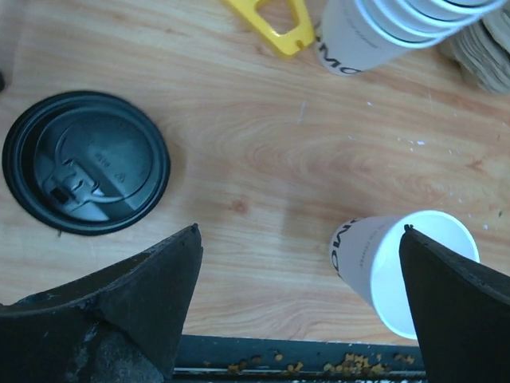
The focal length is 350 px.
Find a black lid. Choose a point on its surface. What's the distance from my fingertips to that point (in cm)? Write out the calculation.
Where the fingertips would meet: at (300, 235), depth ≈ 14.9 cm
Black lid: at (87, 161), depth ≈ 22.7 cm
Ahead = object depth − fingertip depth = 22.7 − 14.9 = 7.8 cm
Right of the fingertips ≈ -14.2 cm
Down from the fingertips ≈ -3.9 cm
Straight-line distance = √(ahead² + right² + down²) = √(7.8² + (-14.2)² + (-3.9)²) = 16.7 cm
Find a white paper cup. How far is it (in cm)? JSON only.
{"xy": [366, 238], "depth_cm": 24.9}
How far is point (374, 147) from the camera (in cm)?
34.5
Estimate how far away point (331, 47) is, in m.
0.29
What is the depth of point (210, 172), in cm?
29.8
